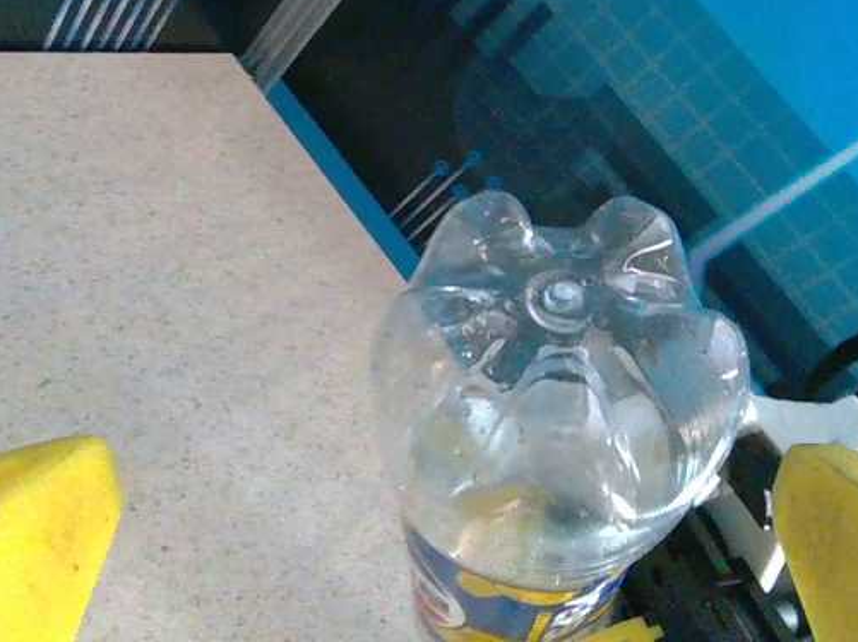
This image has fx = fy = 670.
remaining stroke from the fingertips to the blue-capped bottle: 1.0 centimetres.
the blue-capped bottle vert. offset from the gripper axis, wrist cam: Up 0.7 centimetres.
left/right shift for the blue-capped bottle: Right 1.7 centimetres.
